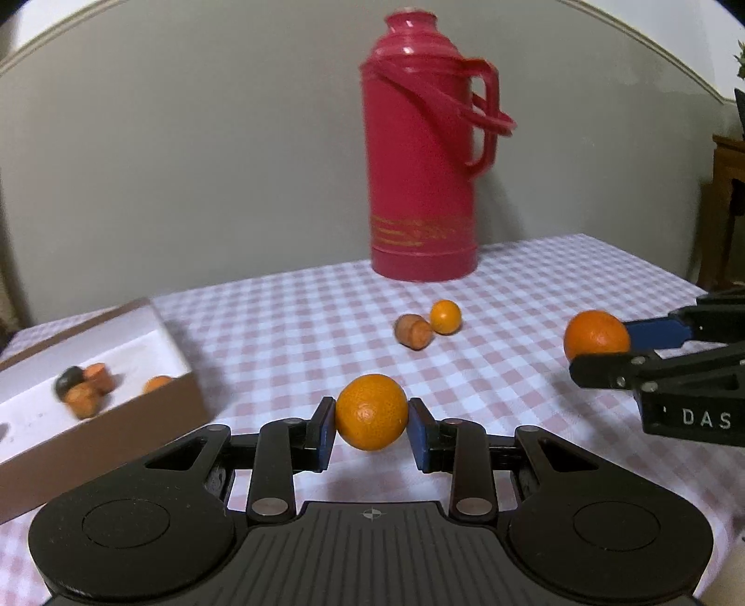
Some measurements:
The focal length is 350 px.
the dark fruit at (76, 379) depth value: 23 cm.
Euclidean the small orange fruit at (446, 318)–the tall red thermos flask at (417, 99): 25 cm.
the small orange fruit at (446, 318) measured width: 3 cm.
